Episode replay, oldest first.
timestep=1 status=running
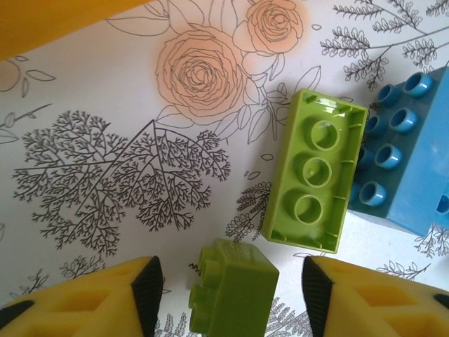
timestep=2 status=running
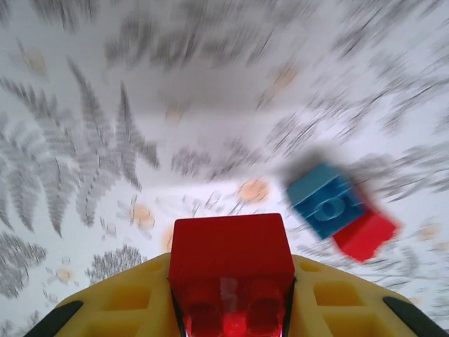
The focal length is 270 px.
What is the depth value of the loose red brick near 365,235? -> 14.9 cm.
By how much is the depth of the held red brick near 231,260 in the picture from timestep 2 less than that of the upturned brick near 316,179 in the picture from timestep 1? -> 4.3 cm.
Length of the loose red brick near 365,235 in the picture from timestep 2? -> 3.1 cm.
